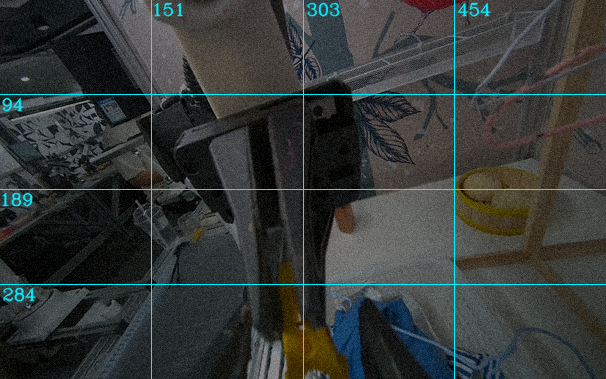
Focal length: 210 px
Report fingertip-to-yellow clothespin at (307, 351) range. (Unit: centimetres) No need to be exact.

2

